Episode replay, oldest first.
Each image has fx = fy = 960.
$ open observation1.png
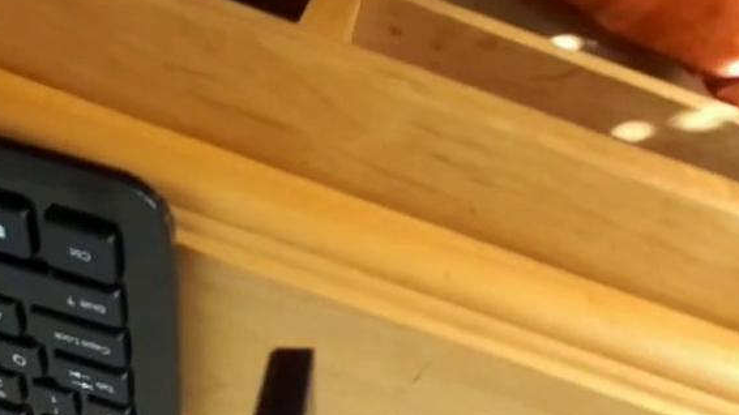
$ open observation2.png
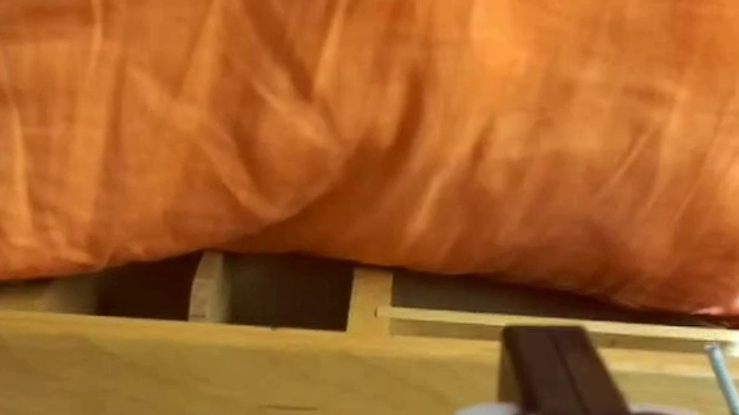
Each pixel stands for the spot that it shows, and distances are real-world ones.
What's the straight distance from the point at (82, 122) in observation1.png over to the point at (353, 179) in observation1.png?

approx. 80 mm

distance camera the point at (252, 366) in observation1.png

approx. 306 mm

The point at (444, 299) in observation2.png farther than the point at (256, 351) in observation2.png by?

approx. 184 mm

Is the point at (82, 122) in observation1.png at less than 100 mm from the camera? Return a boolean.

false

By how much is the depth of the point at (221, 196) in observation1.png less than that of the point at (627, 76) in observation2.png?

101 mm

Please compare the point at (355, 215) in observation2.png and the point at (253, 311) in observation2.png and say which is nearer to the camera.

the point at (355, 215) in observation2.png

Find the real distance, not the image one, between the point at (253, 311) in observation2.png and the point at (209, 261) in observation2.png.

approx. 42 mm

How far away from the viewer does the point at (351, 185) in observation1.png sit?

approx. 295 mm

